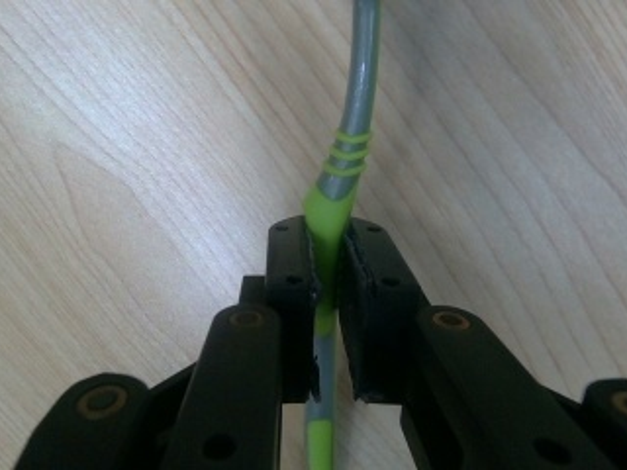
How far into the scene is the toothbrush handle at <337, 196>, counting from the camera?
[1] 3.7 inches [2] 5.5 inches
[1] 3.7 inches
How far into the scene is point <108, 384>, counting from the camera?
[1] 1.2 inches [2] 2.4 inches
[2] 2.4 inches
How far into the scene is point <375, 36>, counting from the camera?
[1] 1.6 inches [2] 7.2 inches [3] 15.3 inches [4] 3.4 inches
[4] 3.4 inches
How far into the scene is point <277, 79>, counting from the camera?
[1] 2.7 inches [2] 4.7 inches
[2] 4.7 inches
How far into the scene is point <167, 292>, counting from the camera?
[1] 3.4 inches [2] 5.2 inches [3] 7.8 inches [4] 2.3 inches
[2] 5.2 inches
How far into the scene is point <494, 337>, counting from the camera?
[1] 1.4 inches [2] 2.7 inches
[2] 2.7 inches
